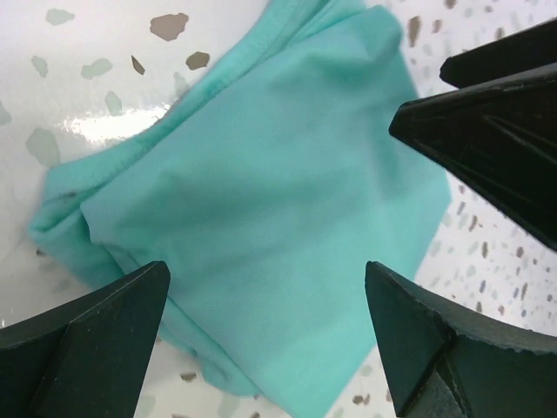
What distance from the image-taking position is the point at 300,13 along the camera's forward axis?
204mm

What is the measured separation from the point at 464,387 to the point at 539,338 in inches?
0.70

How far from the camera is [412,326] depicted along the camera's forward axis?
0.096 meters

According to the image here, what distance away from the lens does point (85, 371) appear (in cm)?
8.5

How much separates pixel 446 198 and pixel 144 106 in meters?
0.248

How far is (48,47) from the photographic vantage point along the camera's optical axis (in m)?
0.145

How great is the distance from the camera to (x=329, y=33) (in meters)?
0.192

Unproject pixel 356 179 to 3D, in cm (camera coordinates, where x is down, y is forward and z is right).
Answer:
(-2.1, 22.1, 4.7)

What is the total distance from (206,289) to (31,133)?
0.107 m

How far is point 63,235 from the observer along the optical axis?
0.146 m

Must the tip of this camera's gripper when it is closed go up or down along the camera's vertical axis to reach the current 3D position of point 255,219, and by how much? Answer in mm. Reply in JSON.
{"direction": "up", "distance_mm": 20}

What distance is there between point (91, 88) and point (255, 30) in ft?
0.311

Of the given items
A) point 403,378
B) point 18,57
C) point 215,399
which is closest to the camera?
point 403,378

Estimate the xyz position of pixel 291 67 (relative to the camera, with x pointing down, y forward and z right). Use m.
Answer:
(-0.077, 0.181, 0.004)

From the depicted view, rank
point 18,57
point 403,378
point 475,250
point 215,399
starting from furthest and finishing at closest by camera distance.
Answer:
point 475,250 > point 215,399 > point 18,57 > point 403,378

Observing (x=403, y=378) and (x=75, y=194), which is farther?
(x=75, y=194)

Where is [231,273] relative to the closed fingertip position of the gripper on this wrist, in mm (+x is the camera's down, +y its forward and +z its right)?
(9, 39, -21)

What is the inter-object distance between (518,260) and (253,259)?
41.7 cm

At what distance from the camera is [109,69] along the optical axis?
15.8cm

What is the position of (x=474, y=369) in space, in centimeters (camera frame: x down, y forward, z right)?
(3.1, 6.6, 3.7)

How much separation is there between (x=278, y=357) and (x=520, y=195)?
15.5 centimetres

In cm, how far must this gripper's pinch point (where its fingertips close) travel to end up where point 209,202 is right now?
4.7

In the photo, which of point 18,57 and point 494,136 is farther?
point 18,57

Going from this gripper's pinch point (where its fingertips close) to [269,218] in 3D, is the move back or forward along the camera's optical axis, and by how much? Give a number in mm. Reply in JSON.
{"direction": "forward", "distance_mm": 45}

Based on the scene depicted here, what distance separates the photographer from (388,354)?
4.58 inches

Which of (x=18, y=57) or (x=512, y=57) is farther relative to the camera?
(x=512, y=57)

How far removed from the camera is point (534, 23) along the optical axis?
38.1 cm
